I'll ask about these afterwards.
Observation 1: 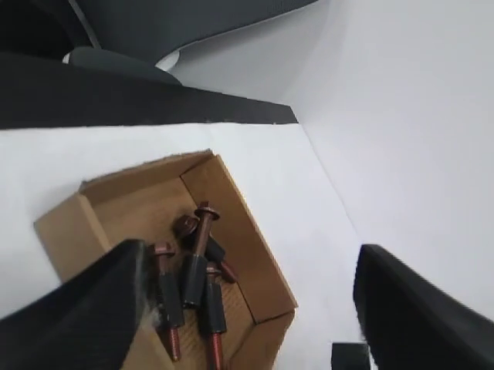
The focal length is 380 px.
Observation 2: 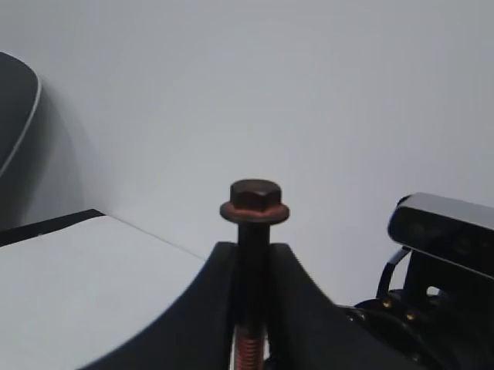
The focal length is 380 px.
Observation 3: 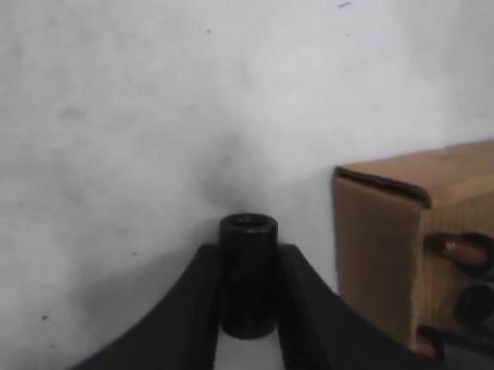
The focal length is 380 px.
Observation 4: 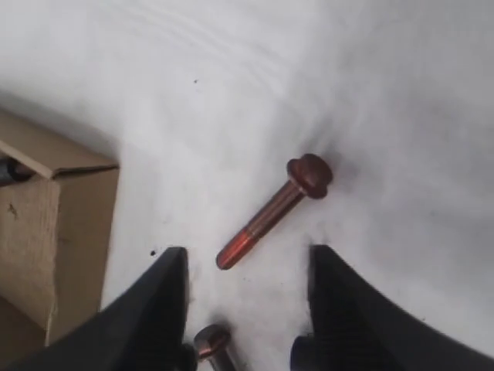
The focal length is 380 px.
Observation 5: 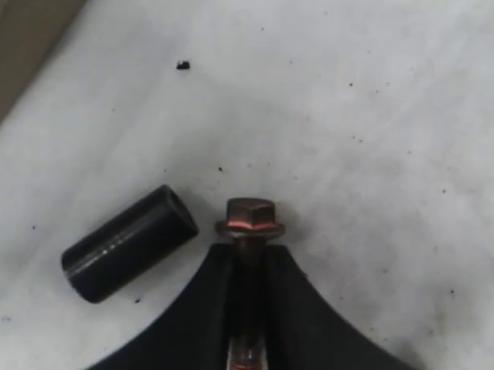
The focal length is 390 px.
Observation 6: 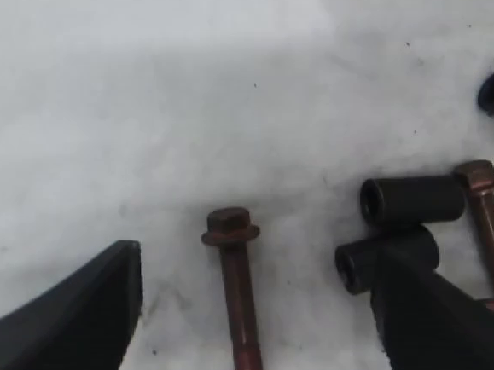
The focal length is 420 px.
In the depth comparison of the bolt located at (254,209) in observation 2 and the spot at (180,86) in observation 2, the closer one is the bolt located at (254,209) in observation 2.
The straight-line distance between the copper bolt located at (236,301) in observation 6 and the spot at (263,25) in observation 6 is 4.0 inches.
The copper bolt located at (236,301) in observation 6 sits 5.8 inches from the camera.
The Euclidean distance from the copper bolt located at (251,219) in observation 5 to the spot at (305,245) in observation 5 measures 1.0 inches.
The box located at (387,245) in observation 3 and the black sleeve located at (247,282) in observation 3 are 1.7 inches apart.
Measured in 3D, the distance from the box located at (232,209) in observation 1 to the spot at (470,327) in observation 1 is 9.5 inches.
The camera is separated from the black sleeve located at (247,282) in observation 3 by 4.2 inches.
